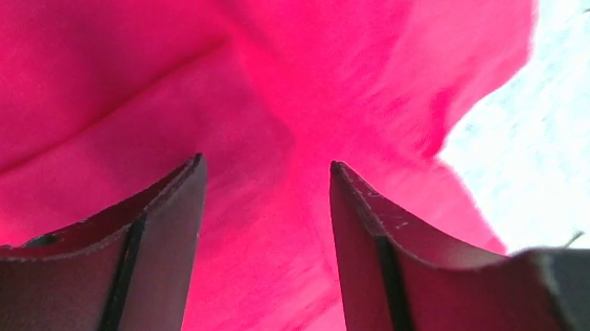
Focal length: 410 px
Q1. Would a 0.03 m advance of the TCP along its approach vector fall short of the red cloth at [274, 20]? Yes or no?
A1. yes

